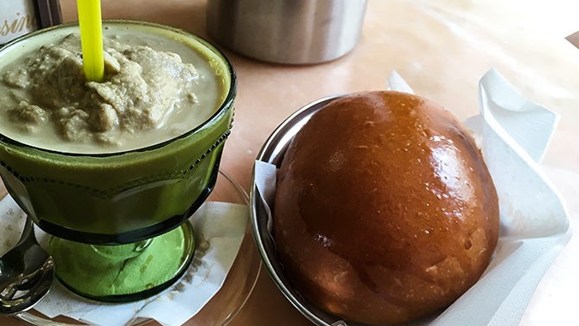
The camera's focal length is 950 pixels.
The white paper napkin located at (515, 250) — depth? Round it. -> roughly 39 centimetres
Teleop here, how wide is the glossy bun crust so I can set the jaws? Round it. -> roughly 9 centimetres
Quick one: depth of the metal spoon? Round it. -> roughly 40 centimetres
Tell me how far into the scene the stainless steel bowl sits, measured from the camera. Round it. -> roughly 41 centimetres
